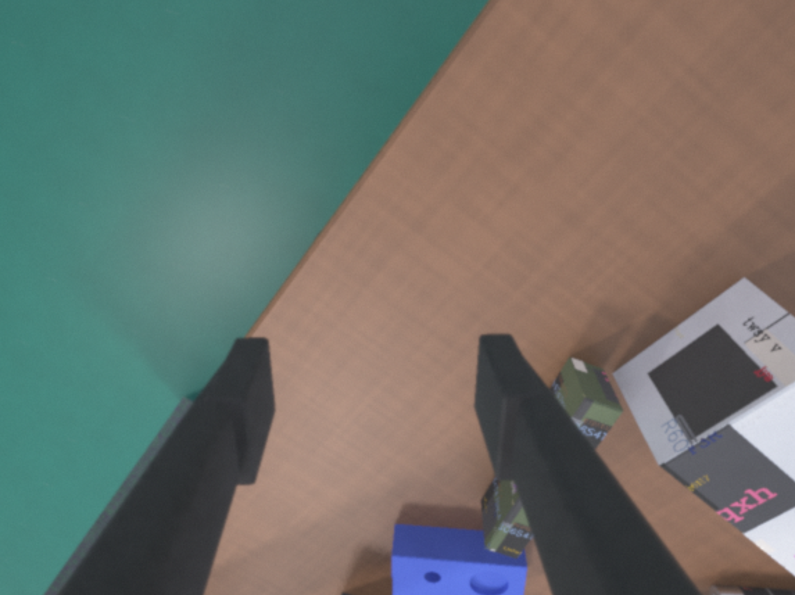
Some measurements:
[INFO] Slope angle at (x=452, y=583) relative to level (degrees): 0
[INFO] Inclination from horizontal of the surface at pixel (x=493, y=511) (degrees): 90
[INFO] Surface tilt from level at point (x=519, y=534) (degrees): 0
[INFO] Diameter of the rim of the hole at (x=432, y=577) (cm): 1.0
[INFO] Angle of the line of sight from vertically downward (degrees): 29
